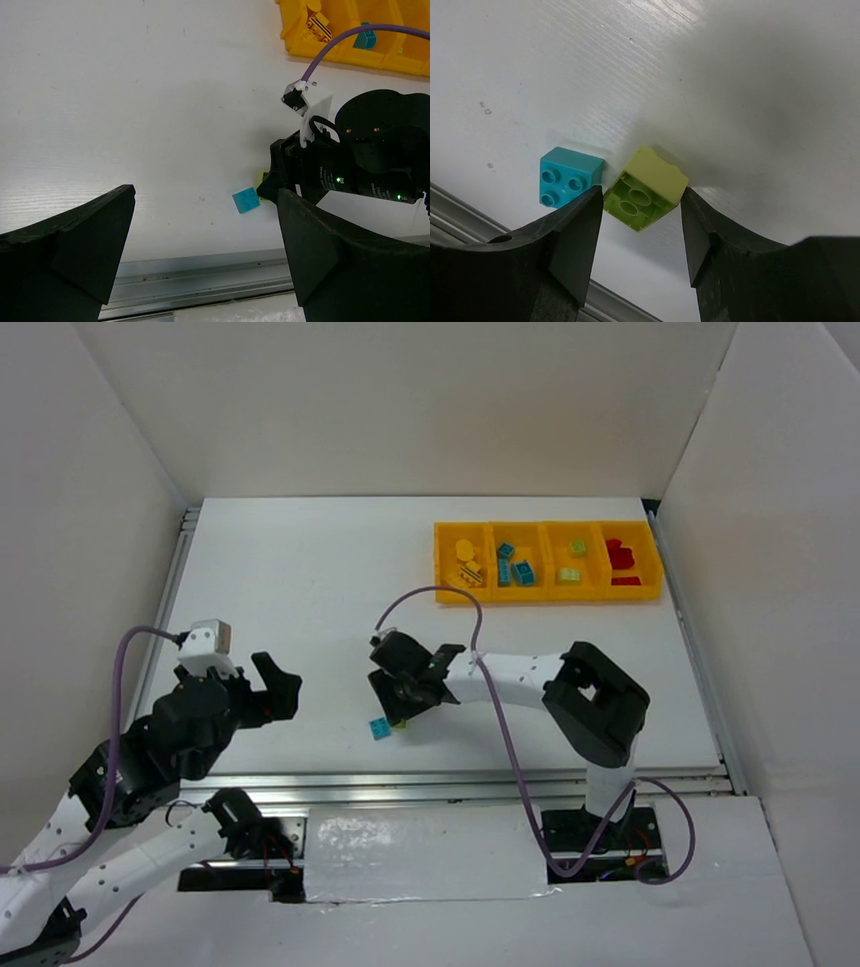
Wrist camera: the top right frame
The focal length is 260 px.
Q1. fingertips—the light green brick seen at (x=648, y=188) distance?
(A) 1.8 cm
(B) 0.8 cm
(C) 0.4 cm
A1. (A) 1.8 cm

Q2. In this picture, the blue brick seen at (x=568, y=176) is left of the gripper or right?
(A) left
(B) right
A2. (A) left

